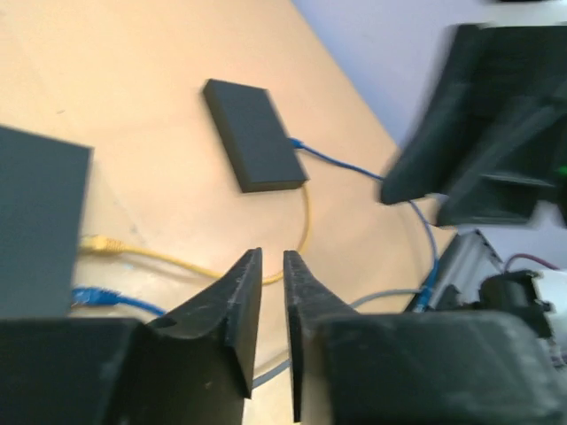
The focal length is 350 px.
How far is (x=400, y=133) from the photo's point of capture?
756mm

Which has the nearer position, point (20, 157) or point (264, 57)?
point (20, 157)

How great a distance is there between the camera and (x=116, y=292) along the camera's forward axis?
27.3 cm

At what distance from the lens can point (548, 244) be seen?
67.7 centimetres

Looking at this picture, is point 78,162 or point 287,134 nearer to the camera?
point 78,162

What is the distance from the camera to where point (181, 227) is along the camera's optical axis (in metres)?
0.350

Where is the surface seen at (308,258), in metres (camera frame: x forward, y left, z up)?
(0.435, -0.028, -0.050)

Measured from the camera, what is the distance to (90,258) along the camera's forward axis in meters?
0.286

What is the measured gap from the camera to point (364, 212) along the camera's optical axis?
1.825 ft

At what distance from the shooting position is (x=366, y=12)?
712 millimetres

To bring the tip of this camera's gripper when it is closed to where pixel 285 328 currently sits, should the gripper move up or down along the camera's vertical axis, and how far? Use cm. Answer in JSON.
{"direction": "down", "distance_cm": 10.0}

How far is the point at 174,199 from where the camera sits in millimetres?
360

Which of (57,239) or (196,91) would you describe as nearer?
(57,239)

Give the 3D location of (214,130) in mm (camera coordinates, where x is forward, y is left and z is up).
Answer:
(442, 91, 111)

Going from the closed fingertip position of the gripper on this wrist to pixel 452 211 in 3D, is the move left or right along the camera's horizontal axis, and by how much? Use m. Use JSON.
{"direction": "right", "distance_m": 0.088}

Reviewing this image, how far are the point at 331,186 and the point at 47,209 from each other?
0.377 m

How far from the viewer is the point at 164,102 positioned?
41.4 centimetres

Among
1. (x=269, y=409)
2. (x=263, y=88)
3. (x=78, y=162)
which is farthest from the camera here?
(x=263, y=88)

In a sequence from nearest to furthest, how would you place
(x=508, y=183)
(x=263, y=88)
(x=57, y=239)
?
(x=508, y=183)
(x=57, y=239)
(x=263, y=88)

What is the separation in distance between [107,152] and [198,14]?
0.330m

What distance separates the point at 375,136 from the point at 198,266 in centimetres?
50.2

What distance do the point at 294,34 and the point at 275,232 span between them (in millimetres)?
493

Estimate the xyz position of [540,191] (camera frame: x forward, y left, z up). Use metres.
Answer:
(0.192, -0.142, 0.015)

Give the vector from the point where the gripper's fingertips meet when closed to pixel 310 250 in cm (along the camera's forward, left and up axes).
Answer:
(29.4, -3.7, -2.5)

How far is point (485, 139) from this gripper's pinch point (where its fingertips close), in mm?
134

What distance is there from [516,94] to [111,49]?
1.370 feet

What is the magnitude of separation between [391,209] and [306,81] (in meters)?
0.284
